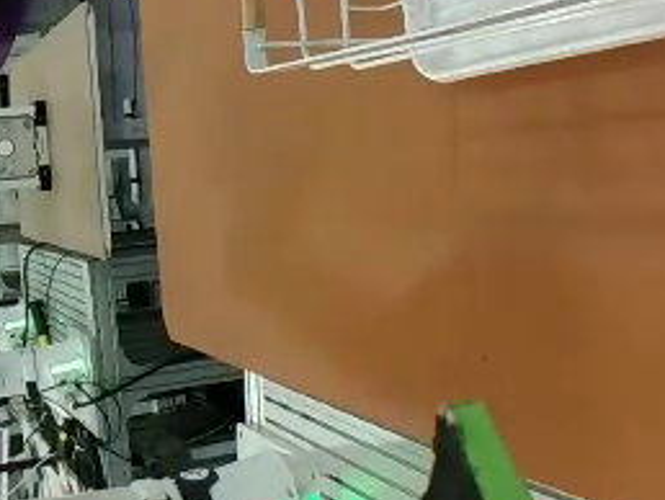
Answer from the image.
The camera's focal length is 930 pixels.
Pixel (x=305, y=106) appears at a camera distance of 87.0 centimetres.
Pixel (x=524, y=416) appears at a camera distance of 62.0 centimetres.
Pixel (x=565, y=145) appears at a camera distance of 56.5 centimetres.
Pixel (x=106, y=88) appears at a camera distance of 207.4 centimetres.
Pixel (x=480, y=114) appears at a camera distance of 63.7 centimetres.
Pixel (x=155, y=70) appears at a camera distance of 122.2 centimetres.
